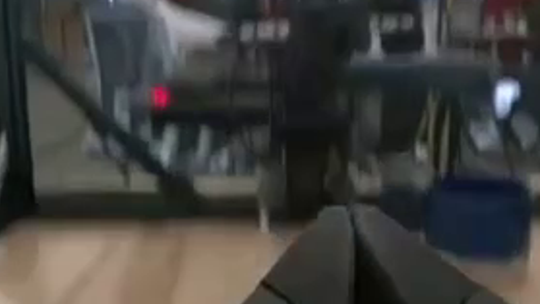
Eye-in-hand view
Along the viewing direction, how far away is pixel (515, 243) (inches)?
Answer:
Around 24 in
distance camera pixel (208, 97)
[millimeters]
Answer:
Around 1295 mm
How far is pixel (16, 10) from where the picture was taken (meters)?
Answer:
Around 0.73 m
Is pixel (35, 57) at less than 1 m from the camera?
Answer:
Yes
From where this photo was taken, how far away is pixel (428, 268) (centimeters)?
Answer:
Around 8 cm
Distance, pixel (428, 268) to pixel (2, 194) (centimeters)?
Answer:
Around 76 cm
